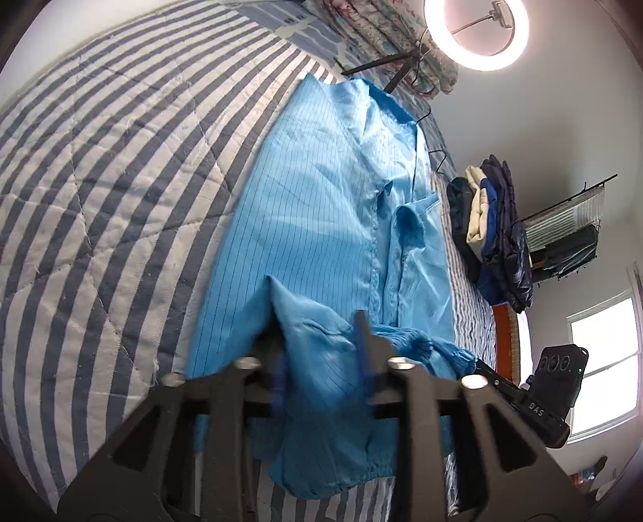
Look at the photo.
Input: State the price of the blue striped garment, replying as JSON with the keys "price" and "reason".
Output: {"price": null, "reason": "The photo doesn't show what the garment cost, so I can't tell."}
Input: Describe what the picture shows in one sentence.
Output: A pair of dark gripper arms reaches toward a light blue striped garment lying on a striped bedspread, with a lit ring lamp, hanging clothes and a window in the room beyond.
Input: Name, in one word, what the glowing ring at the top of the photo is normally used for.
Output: Lighting
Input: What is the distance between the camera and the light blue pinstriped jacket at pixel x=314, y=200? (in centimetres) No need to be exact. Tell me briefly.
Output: 20 cm or so.
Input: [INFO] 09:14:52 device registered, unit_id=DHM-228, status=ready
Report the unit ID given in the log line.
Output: The unit ID in the log line is DHM-228.
